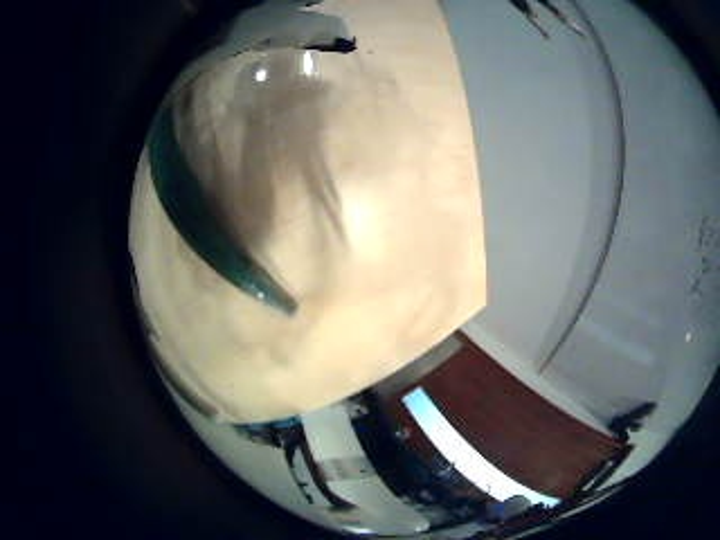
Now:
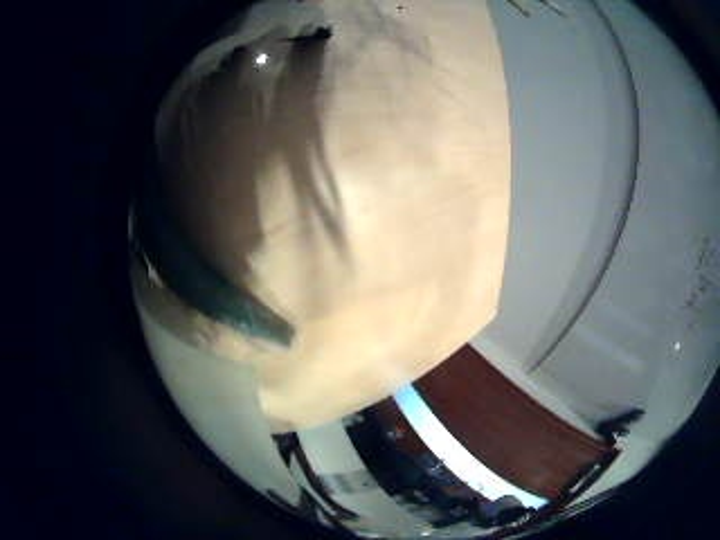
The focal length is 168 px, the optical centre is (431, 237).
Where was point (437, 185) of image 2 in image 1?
[411, 188]
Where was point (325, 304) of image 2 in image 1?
[328, 280]
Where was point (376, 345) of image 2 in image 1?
[370, 321]
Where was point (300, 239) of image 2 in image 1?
[306, 229]
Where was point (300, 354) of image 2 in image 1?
[307, 325]
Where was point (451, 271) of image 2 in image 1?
[431, 258]
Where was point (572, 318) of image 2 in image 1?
[576, 314]
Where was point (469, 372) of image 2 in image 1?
[476, 372]
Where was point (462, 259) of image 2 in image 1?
[441, 248]
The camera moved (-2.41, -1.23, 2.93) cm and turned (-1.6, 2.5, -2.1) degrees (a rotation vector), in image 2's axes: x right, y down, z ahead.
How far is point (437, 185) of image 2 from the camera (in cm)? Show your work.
Match in image 1: (411, 188)
Lens distortion: small
Without the rotation = (411, 188) rotated by (1.6, -2.5, 2.1) degrees = (405, 182)
Shift in x = 405 - 437 = -32 px
Pixels from centre = 405 - 431 = -26 px
Depth = (focal length * move right - pixels from centre * move ahead) / shift = (168 * (-2.41) - (-26) * 2.93) / (-32) = (-404.88 - (-76.18)) / (-32) = -328.7 / (-32) = 10.3 cm
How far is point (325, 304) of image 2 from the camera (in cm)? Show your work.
Match in image 1: (328, 280)
Lens distortion: too large to triangulate
Depth by eye ~ 8.3 cm
